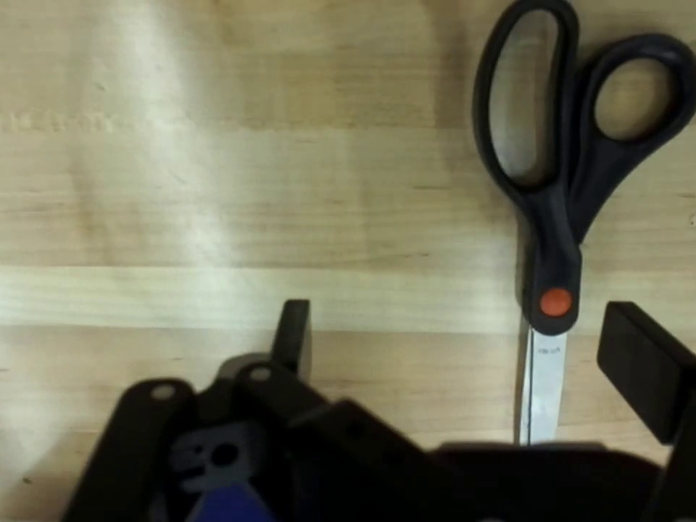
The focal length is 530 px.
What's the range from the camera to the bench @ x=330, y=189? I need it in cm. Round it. About 20 centimeters from the camera.
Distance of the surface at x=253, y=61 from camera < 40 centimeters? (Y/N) Y.
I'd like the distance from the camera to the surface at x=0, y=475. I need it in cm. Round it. Roughly 26 centimeters from the viewpoint.
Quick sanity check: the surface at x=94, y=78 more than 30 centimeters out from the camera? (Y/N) N.
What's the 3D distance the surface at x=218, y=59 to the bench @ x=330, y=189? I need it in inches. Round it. Estimated: 2 inches.
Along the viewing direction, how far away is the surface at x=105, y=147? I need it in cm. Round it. The surface at x=105, y=147 sits about 20 centimeters away.
